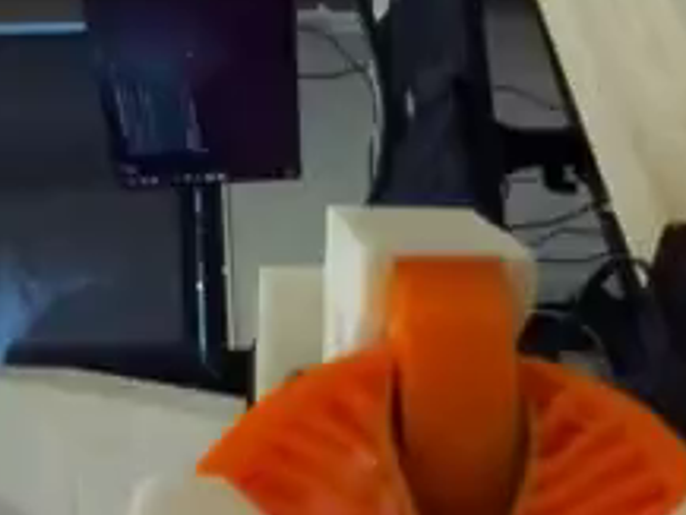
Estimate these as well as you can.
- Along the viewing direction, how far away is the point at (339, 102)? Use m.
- In camera coordinates, the point at (339, 102) has a depth of 2.48 m.
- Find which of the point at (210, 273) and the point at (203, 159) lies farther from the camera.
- Between the point at (210, 273) and the point at (203, 159), the one lying at greater depth is the point at (210, 273).
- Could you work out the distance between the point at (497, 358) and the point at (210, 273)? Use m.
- Measured in 3D, the distance from the point at (497, 358) to the point at (210, 273) is 2.73 m.
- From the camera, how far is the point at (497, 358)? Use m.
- The depth of the point at (497, 358) is 0.17 m.
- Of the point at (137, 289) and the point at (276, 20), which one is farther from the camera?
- Given the point at (276, 20) and the point at (137, 289), the farther one from the lens is the point at (137, 289).
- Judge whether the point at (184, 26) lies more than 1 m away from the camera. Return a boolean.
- True
